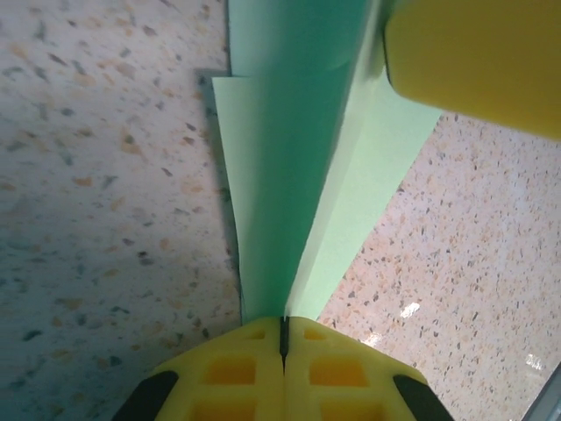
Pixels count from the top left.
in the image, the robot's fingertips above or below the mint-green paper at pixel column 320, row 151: below
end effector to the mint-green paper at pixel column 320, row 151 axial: 2 centimeters
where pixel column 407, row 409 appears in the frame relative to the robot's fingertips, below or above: below
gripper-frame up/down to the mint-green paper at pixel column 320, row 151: 4 centimeters up
